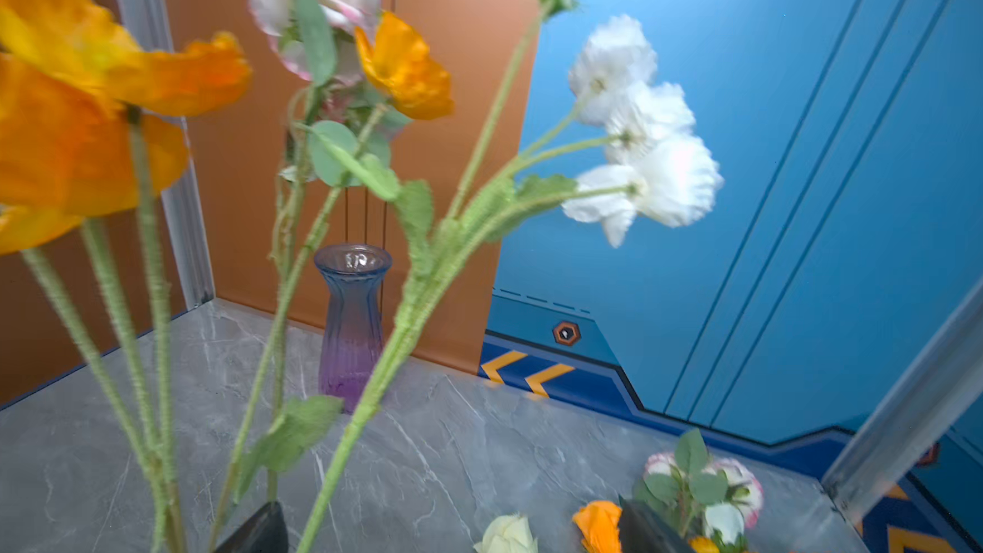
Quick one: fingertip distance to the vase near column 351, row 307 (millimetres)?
about 432 millimetres
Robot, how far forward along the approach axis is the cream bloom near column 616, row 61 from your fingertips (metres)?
about 0.172 metres
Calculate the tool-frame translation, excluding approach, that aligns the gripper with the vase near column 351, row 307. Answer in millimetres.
left 129 millimetres, then down 142 millimetres
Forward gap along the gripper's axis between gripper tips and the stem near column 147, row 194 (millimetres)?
about 58 millimetres
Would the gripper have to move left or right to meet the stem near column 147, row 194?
left
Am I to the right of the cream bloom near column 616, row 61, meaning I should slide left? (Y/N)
N
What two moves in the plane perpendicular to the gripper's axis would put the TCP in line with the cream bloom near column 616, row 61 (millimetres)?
right 91 millimetres, then up 106 millimetres
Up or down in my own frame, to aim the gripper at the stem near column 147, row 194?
up
